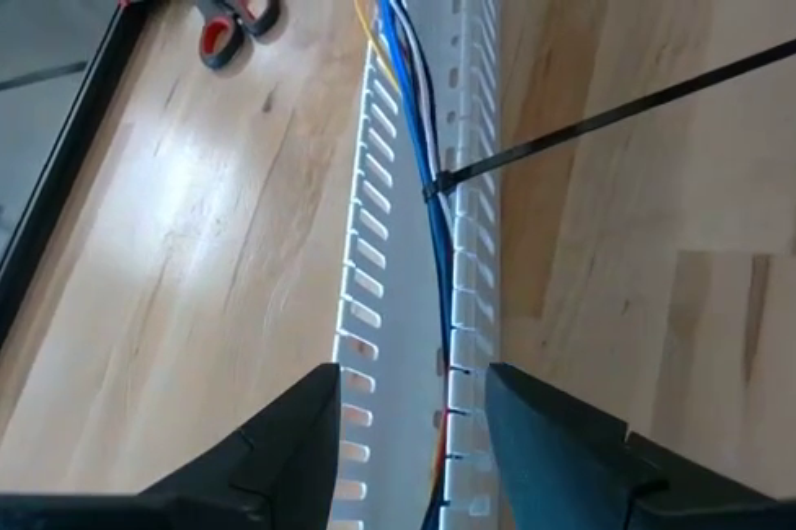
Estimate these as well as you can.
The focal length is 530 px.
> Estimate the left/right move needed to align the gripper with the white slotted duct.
0.001m left
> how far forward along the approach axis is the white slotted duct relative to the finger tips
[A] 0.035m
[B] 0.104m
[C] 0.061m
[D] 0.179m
B
